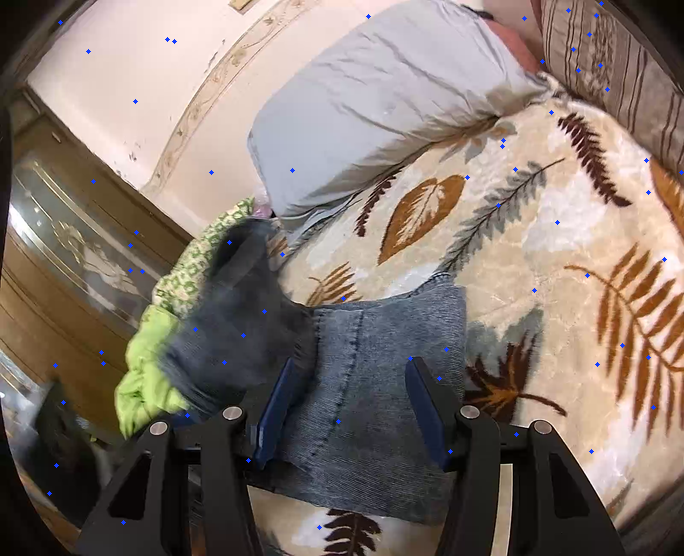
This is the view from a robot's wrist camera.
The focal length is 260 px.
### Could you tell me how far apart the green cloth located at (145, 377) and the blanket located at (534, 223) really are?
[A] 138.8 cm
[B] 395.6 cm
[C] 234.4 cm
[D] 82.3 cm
D

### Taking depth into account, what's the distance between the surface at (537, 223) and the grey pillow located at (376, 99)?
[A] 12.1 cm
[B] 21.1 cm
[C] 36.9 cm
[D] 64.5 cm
C

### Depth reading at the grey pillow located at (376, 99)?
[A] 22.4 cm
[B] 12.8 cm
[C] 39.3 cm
C

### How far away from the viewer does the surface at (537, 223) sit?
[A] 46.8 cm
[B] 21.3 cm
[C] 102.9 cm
B

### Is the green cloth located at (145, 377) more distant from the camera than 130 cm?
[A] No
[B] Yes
A

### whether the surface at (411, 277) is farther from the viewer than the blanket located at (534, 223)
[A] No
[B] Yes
B

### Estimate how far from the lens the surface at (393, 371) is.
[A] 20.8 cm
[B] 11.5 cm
A

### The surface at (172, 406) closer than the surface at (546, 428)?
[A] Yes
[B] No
B

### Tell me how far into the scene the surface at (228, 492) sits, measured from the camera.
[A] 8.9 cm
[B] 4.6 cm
B

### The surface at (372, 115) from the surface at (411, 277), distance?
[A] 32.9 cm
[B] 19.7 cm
A

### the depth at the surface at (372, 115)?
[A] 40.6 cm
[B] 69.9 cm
A

